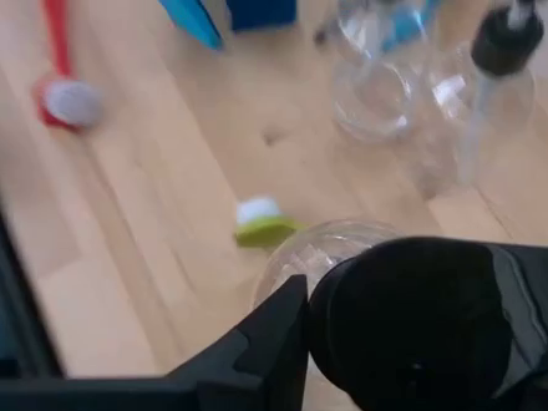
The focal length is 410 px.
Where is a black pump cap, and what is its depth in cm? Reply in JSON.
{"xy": [503, 47], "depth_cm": 19.7}
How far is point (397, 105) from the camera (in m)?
0.37
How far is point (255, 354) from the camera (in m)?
0.06
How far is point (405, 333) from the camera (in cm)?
6.7
